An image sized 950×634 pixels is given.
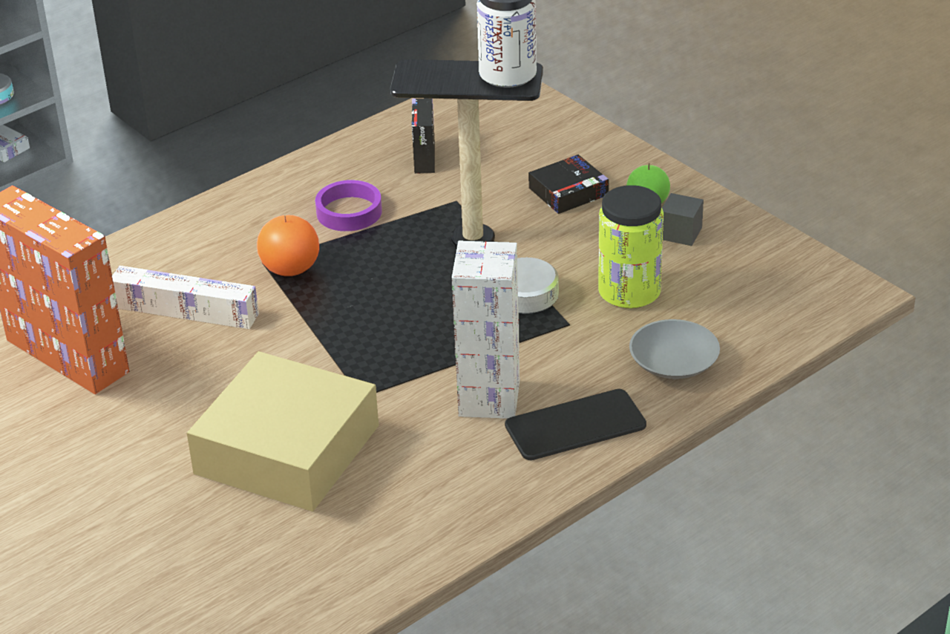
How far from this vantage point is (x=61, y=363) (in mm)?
2416

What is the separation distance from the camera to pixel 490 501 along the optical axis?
2225 millimetres

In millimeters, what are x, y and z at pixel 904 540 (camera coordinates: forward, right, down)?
(3091, 691, 359)

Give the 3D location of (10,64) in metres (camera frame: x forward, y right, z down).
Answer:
(4.050, -0.980, -0.533)

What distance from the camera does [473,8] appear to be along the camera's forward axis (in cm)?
452.3

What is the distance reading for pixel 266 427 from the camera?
223.9cm

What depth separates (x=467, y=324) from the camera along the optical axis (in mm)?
2255

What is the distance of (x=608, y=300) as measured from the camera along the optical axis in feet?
8.22

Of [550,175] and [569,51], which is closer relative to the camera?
[550,175]

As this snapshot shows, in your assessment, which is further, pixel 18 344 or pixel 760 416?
pixel 760 416

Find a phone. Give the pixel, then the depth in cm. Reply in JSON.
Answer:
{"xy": [574, 424], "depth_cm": 231.5}

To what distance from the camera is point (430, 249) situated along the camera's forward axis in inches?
103.10

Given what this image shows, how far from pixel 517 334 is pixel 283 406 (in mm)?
297

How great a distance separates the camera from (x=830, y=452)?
3.26 meters

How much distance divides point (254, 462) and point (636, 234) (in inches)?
22.56

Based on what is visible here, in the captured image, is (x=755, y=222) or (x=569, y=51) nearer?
(x=755, y=222)

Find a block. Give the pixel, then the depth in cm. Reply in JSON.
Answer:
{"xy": [682, 219], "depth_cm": 259.0}

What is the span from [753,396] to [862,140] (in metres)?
1.79

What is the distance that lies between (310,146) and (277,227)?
1.069 feet
